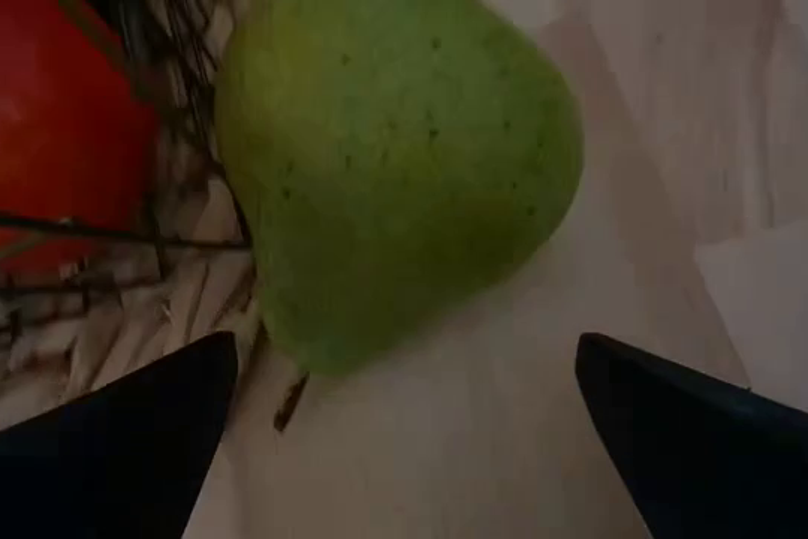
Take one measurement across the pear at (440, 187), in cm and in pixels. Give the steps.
Physical size ≈ 7.5 cm
Opposite edges: (232, 187), (576, 187)
Size in pixels = 576 − 232 = 344 px
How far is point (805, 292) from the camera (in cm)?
11.6
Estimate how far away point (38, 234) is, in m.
0.114
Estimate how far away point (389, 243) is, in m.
0.099
